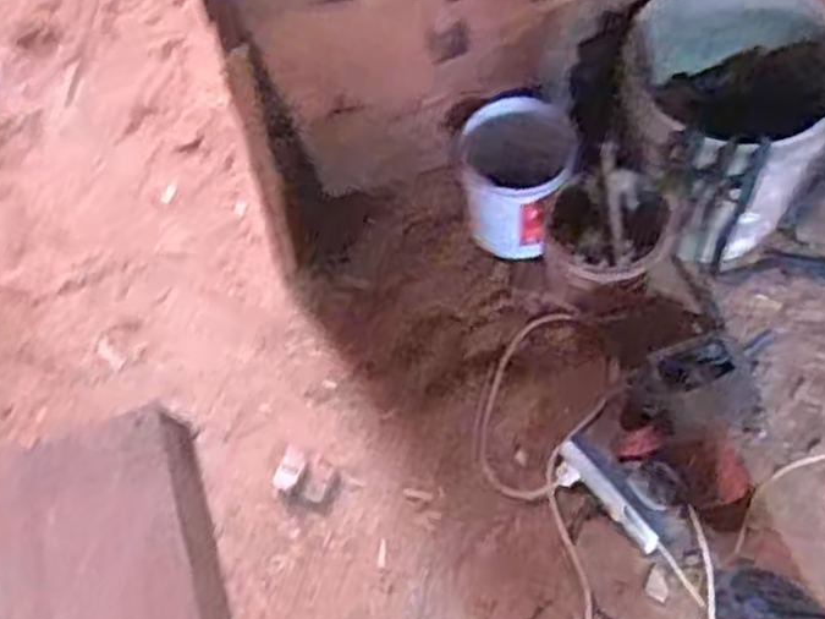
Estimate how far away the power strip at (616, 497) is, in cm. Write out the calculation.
Opposite edges: (562, 444), (661, 544)
Real span ~ 20.4 cm
Apparent span = sqrt((661 - 562)**2 + (544 - 444)**2) = 141 px
Focal length ~ 970 px
Depth = focal length * real span / apparent span = 970 * 20.4 / 141 = 140.3 cm
